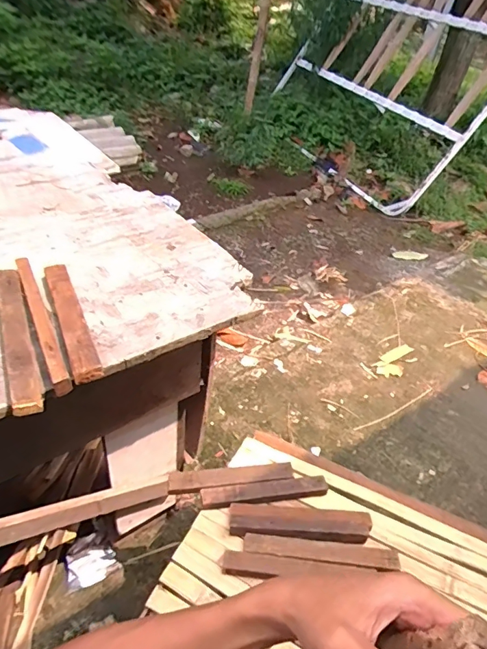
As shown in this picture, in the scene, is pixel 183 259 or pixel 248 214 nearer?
pixel 183 259

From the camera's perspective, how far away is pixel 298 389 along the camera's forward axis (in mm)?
1620

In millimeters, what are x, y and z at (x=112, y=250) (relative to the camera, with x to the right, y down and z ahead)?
(-241, -137, 823)

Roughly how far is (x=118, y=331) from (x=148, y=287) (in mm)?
121

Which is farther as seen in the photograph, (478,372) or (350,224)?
(350,224)

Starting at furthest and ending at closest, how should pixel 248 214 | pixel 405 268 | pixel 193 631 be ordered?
pixel 248 214 → pixel 405 268 → pixel 193 631

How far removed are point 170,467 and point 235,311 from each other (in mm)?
481

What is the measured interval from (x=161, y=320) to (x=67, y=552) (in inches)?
30.09

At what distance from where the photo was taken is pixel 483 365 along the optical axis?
178.6 centimetres

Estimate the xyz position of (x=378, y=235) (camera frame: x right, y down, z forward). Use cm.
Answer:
(83.6, -55.0, 276.4)

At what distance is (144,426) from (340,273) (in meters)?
1.698

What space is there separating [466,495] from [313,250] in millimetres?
1557

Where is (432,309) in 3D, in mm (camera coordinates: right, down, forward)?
(874, -68, 2057)

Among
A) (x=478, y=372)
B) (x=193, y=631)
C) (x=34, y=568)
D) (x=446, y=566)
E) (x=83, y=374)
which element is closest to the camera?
(x=193, y=631)

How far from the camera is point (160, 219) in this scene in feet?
3.020

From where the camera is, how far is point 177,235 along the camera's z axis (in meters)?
0.874

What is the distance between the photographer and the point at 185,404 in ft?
2.917

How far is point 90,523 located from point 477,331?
66.73 inches

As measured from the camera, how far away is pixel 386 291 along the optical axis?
2.174 meters

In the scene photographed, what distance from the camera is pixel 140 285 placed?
0.734 m

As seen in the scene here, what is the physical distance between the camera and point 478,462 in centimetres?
142.8

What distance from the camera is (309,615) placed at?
0.855 ft

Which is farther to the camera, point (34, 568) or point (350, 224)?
point (350, 224)
